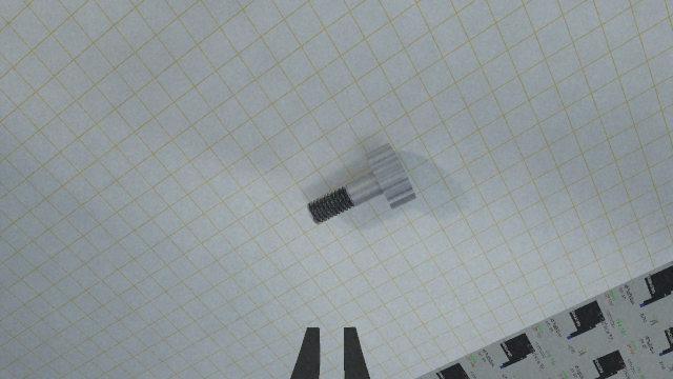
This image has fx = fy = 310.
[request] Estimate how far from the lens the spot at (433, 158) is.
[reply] About 0.260 meters
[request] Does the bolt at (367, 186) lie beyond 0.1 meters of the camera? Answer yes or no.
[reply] Yes
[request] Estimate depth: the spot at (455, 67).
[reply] About 0.237 meters
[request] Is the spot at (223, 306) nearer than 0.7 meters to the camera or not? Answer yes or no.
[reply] Yes
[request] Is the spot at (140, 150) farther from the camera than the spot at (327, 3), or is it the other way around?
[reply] The spot at (140, 150)
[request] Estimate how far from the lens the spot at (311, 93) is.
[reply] About 0.243 meters
